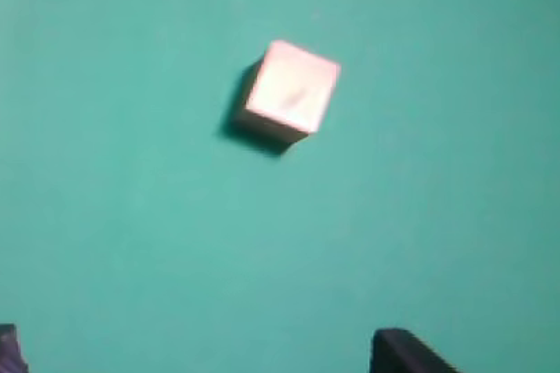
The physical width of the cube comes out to 0.032 m.
